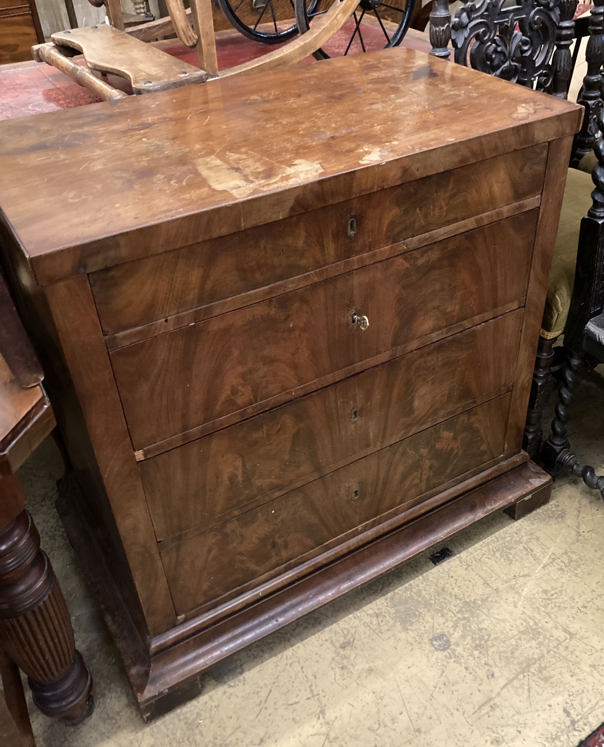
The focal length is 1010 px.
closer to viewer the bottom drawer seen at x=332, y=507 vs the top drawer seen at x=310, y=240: top drawer
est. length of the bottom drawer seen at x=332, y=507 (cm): 70.5
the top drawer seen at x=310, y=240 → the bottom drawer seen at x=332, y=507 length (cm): 56.6
